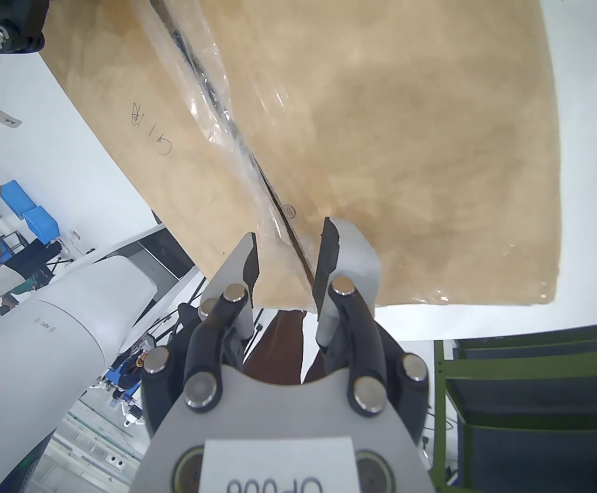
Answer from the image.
From where the picture was taken, the surface at column 159, row 302 is about 589 millimetres away.
The green metal shelf rack at column 512, row 397 and the surface at column 83, row 412 sit about 7398 millimetres from each other.
The z-distance from the camera to the surface at column 416, row 386 is 62 millimetres.
The camera sees the surface at column 190, row 227 at a depth of 191 millimetres.
Between the green metal shelf rack at column 512, row 397 and the surface at column 92, row 144, the one lying at greater depth is the surface at column 92, row 144.
The real-world distance between the surface at column 190, row 227 and the surface at column 159, row 302 is approximately 511 millimetres.
The depth at the surface at column 115, row 341 is 460 millimetres.
